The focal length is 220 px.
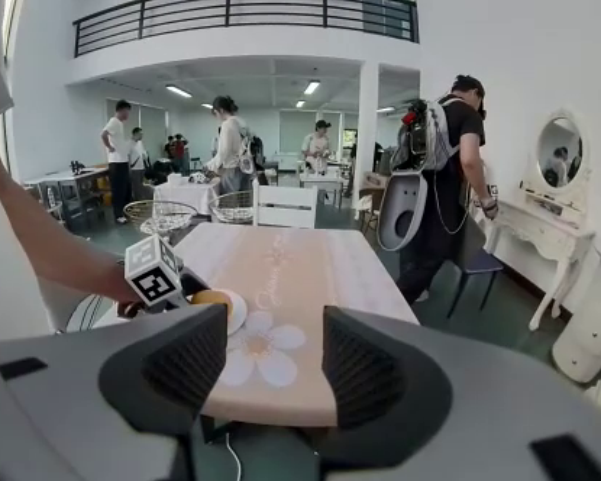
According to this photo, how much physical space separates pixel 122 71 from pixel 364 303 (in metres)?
4.609

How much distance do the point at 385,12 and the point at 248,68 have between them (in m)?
2.757

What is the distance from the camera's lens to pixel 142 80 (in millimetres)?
3323

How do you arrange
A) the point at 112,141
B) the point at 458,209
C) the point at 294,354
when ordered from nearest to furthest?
1. the point at 294,354
2. the point at 458,209
3. the point at 112,141

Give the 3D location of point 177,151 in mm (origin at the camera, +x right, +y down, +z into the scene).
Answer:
(-2971, -2085, 4486)

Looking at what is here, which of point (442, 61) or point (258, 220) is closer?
point (258, 220)

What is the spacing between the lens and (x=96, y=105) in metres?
2.989

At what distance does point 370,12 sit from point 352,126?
292.9 centimetres

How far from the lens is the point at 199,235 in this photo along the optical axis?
80.4 cm

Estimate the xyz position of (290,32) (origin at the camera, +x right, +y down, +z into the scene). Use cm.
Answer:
(-8.2, -303.2, 235.1)

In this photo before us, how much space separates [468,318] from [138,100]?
23.321 ft

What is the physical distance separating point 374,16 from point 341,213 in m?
3.432

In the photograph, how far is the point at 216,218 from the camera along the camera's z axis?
1776mm

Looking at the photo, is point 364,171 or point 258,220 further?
point 364,171

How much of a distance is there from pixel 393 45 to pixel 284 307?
13.402 ft

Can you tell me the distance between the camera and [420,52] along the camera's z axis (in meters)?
2.573

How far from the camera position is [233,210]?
189.8 cm

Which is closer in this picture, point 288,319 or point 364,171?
point 288,319

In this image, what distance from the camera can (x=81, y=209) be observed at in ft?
7.326

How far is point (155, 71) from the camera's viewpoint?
2976 millimetres

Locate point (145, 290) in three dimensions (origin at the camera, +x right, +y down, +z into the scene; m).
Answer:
(-0.237, 0.086, 0.296)

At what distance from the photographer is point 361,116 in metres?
3.035

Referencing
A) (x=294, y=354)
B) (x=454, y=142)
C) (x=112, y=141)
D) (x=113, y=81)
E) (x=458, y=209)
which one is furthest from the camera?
(x=113, y=81)
